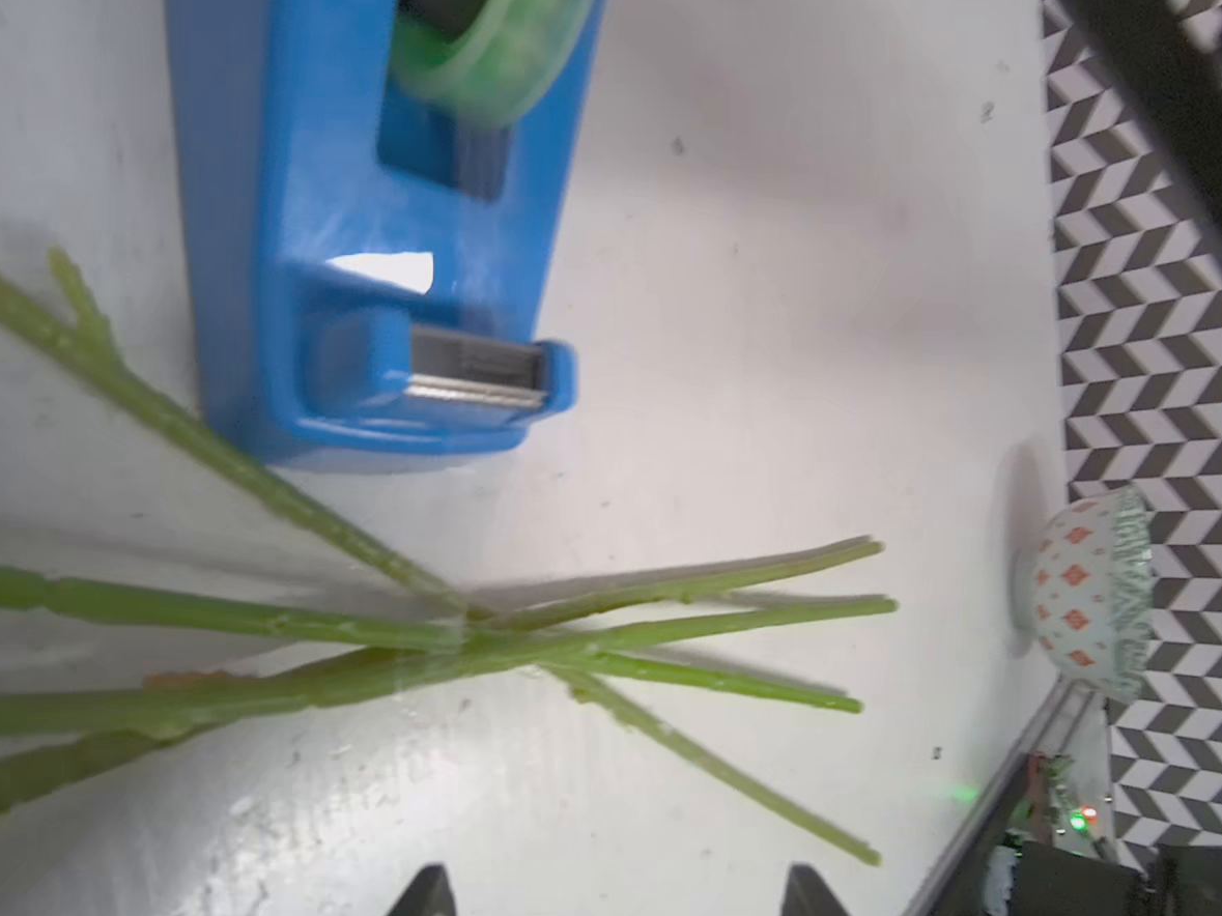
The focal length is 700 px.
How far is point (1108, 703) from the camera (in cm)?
56.3
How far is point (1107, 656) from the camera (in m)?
0.372
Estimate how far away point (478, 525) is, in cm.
15.5
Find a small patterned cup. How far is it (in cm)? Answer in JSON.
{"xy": [1087, 572], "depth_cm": 38.1}
